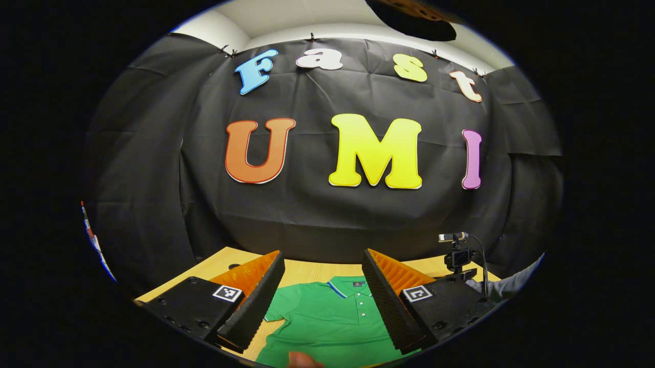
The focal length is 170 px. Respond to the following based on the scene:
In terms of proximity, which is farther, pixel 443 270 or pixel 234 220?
pixel 234 220

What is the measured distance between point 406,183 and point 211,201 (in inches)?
29.65

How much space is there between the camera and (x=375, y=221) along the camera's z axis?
0.522 m

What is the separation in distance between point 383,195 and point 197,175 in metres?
0.744

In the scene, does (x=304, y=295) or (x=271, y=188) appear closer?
(x=304, y=295)

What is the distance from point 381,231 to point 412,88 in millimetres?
700

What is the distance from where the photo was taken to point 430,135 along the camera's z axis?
0.504 meters

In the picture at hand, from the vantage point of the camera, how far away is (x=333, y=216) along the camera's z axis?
0.534 metres

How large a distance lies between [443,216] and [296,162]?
61.3 centimetres

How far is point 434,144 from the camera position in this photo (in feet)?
1.646

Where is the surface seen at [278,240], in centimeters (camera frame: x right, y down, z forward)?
(-17.7, 22.4, 56.3)

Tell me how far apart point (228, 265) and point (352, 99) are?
83.4 cm

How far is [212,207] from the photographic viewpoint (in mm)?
559

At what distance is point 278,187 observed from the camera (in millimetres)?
555

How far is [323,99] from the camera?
553 millimetres

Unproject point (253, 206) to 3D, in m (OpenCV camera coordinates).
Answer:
(-0.269, 0.077, 0.558)

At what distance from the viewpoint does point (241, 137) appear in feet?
1.856

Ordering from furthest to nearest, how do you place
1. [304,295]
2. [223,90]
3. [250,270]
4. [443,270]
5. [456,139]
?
1. [223,90]
2. [456,139]
3. [443,270]
4. [304,295]
5. [250,270]

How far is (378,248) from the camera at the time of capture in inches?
21.19

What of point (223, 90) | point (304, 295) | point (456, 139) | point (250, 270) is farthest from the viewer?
point (223, 90)

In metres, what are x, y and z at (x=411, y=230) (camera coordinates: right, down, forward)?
(0.313, 0.177, 0.527)

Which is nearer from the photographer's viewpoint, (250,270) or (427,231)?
(250,270)

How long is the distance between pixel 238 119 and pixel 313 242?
2.124 feet
